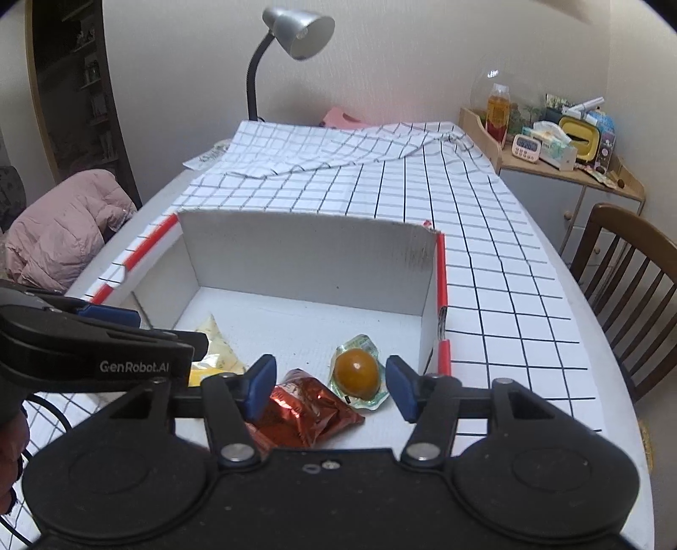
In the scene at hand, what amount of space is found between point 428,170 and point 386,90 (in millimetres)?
404

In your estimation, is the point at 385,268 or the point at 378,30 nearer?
the point at 385,268

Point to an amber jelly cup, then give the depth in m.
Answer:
(356, 372), 0.253 m

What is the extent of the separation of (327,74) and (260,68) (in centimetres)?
22.3

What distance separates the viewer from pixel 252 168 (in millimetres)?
647

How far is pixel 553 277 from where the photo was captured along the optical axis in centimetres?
37.2

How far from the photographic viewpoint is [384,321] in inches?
13.02

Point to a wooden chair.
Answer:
(626, 271)

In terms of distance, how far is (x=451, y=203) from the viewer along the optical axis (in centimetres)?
53.0

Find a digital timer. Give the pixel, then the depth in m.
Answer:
(526, 147), 0.654 m

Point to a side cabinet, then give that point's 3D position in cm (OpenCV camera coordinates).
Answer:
(550,186), at (56.8, -26.4, 64.9)

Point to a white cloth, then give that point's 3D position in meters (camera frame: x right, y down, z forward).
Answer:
[487,275], at (0.203, -0.016, 0.381)

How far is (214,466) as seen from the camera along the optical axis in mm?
52

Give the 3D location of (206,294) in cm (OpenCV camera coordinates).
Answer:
(-15.6, 0.8, 36.8)

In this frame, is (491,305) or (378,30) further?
(378,30)

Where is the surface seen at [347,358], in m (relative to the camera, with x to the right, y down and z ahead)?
(0.012, 0.060, 0.263)

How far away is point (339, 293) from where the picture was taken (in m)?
0.336

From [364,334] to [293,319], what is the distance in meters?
0.079

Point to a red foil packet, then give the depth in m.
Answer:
[309, 406], 0.206 m

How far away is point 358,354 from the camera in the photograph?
264mm

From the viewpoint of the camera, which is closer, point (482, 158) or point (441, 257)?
point (441, 257)

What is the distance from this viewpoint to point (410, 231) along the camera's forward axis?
0.891ft

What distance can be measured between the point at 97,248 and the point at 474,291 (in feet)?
3.255
